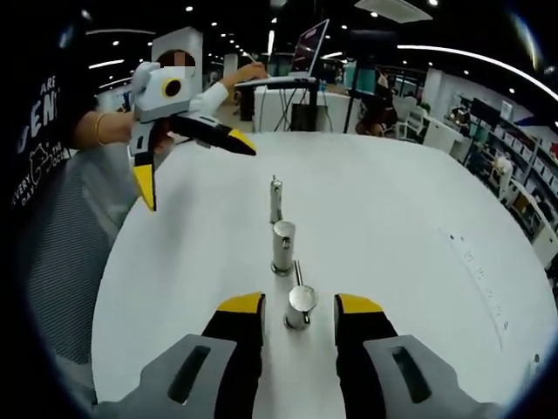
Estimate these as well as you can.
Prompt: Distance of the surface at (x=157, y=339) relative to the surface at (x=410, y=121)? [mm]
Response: 4178 mm

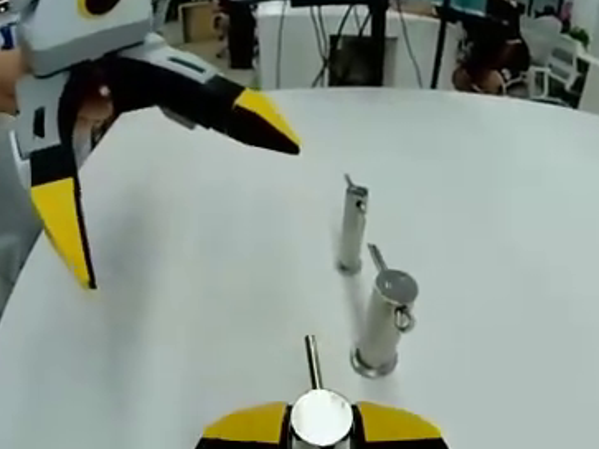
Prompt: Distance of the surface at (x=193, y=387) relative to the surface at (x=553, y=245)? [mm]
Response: 306 mm

